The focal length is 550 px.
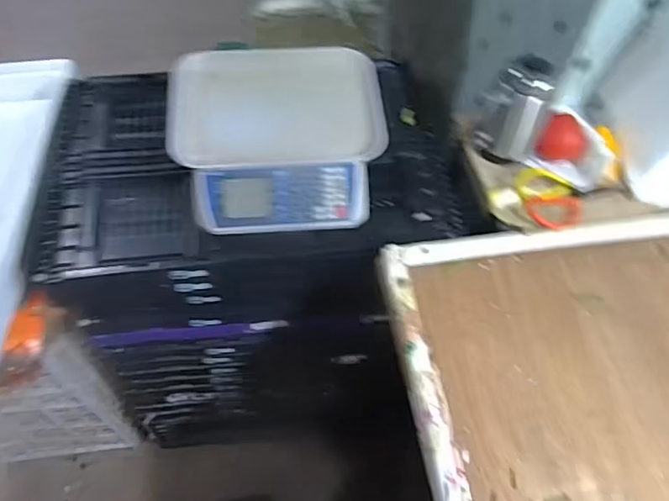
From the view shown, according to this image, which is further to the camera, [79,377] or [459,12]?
[459,12]

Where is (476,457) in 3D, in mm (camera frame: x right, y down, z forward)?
(157, 230, 617)

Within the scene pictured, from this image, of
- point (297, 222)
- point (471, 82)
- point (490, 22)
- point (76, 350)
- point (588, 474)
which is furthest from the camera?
point (471, 82)

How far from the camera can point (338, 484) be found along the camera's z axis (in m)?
1.292

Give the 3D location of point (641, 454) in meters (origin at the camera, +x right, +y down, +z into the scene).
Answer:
(0.349, 0.232, 0.631)

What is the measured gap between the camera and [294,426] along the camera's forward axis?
1316mm

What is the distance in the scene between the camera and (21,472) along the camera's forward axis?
1296mm

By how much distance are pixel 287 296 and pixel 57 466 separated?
31.60 inches

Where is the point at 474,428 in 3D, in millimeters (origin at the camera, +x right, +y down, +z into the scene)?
(161, 204, 637)

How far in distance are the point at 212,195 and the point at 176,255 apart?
3.92 inches

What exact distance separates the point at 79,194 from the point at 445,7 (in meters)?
1.073

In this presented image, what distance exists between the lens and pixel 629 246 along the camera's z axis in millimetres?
768

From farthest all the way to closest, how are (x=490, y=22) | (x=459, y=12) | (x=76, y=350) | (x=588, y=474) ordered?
(x=459, y=12) → (x=490, y=22) → (x=76, y=350) → (x=588, y=474)

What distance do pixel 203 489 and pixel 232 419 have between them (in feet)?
0.606

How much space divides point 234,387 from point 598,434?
678mm

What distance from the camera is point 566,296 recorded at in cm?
72.8

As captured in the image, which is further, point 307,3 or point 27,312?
point 307,3

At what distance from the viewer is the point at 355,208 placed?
0.780 metres

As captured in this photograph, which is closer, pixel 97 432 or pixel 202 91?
pixel 202 91

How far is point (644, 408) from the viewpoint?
0.658m

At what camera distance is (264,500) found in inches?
50.15

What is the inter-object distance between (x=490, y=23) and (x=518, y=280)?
24.67 inches

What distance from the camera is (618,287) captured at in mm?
735
